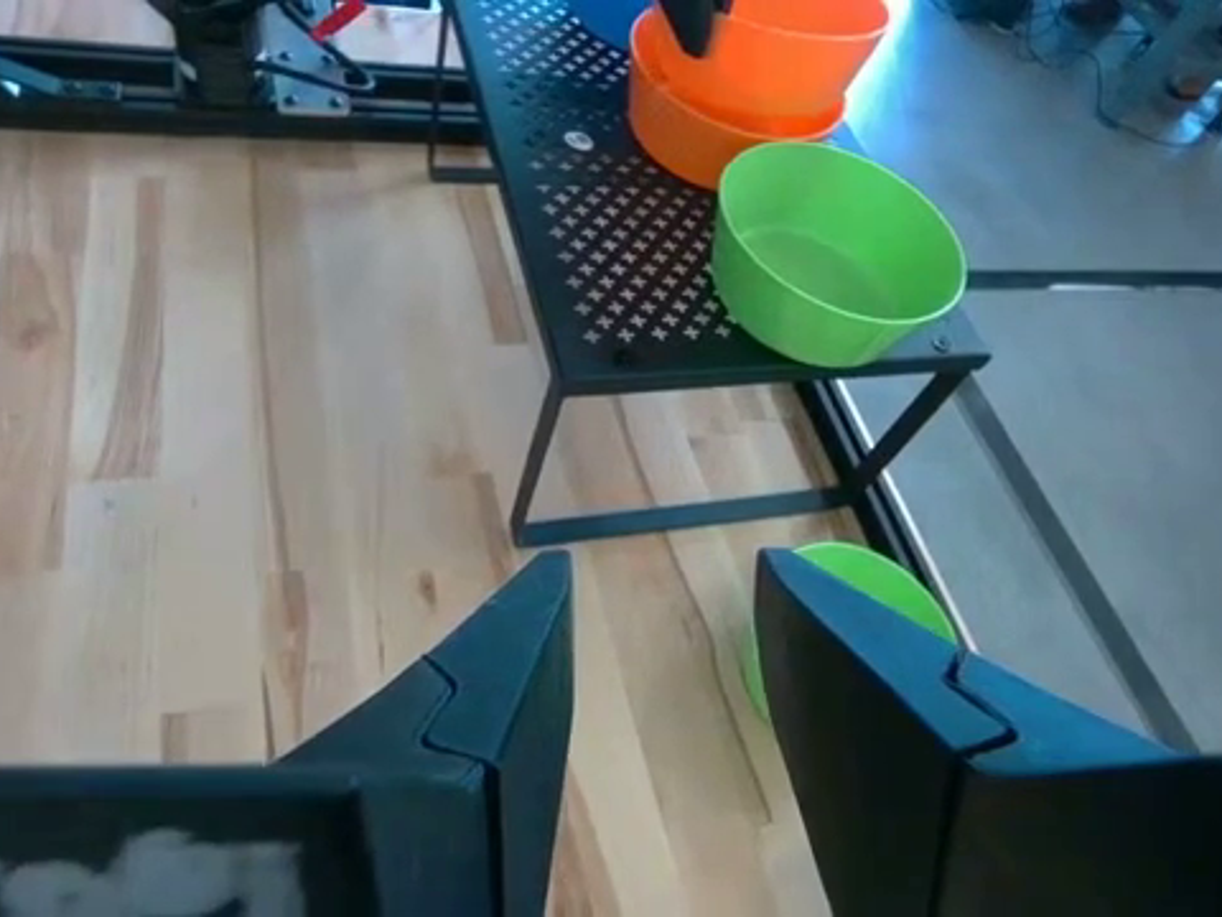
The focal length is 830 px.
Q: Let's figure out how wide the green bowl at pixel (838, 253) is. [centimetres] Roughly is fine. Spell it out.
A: twelve centimetres
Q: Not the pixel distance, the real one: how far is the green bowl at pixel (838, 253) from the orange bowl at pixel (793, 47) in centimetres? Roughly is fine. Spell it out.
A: eleven centimetres
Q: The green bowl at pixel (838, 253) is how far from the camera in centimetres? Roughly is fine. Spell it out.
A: forty-three centimetres
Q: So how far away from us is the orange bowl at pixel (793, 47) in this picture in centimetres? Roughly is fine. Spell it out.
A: thirty-six centimetres
